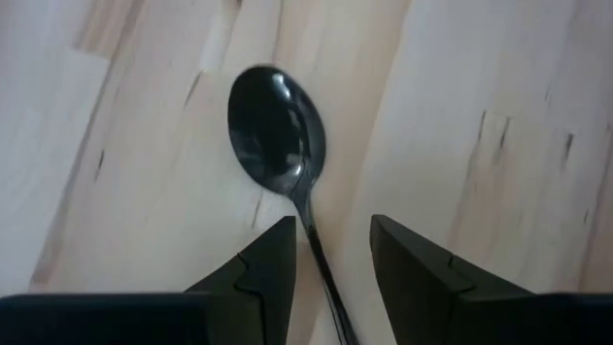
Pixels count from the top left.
Quick one: depth of pixel column 441, row 166?

In camera coordinates, pixel column 441, row 166 has a depth of 0.135 meters.

Quick one: depth of the black spoon at pixel column 276, row 129?

In camera coordinates, the black spoon at pixel column 276, row 129 has a depth of 0.132 meters.

Quick one: depth of pixel column 211, row 165?

In camera coordinates, pixel column 211, row 165 has a depth of 0.143 meters.

